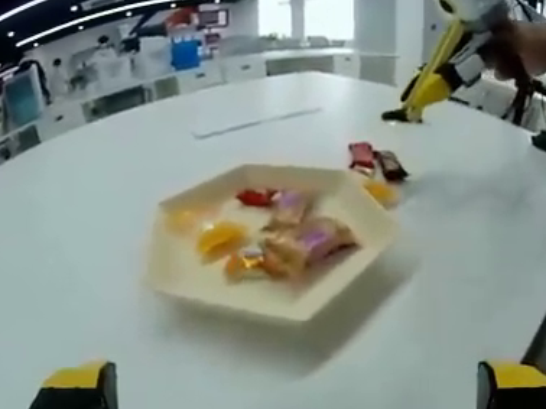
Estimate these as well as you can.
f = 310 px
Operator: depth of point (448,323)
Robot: 18 cm.
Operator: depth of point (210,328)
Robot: 20 cm.
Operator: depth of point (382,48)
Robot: 380 cm.
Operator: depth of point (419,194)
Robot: 33 cm.
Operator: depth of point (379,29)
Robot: 370 cm.
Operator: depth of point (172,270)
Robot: 23 cm.
